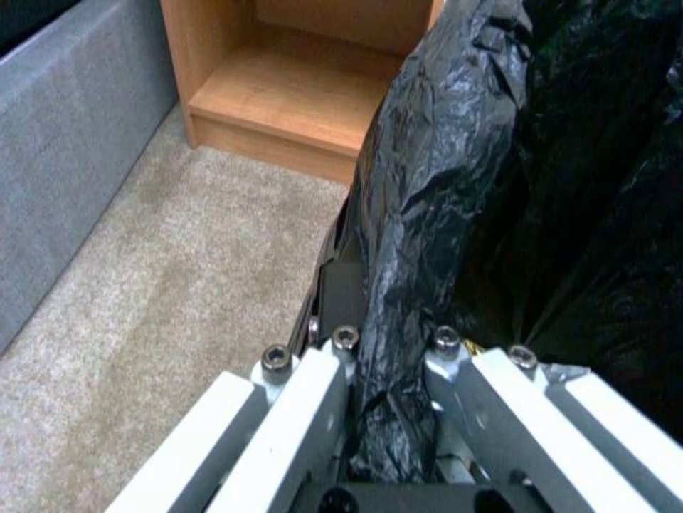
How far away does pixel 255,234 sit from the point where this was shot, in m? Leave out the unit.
0.546
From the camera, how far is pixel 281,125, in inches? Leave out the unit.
23.1
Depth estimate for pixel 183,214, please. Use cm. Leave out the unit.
55.4
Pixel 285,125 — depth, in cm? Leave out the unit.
58.8
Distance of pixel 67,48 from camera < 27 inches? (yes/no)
Yes
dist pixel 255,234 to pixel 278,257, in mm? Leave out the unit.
51
